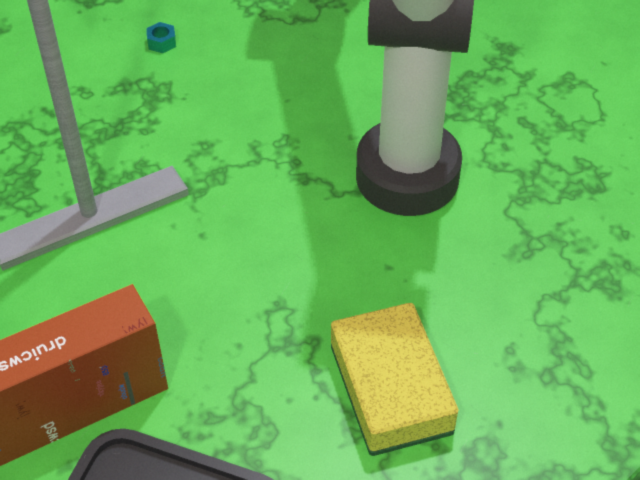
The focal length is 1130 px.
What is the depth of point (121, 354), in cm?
75.6
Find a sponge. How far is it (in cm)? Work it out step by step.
Position in the image: (393, 379)
Endpoints: (370, 312), (417, 443)
Size in pixels = √((417 − 370)² + (443 − 312)²) = 139 px
Real size ≈ 10.0 cm
Distance = focal length × real size / size in pixels = 1130 × 10.0 / 139 = 81.3 cm
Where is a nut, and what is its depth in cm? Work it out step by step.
Position in the image: (161, 37)
Endpoints: (147, 39), (174, 36)
Size in pixels = √((174 − 147)² + (39 − 36)²) = 27 px
Real size ≈ 2.5 cm
Distance = focal length × real size / size in pixels = 1130 × 2.5 / 27 = 104.6 cm
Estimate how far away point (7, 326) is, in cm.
85.0
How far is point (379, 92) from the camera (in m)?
1.011
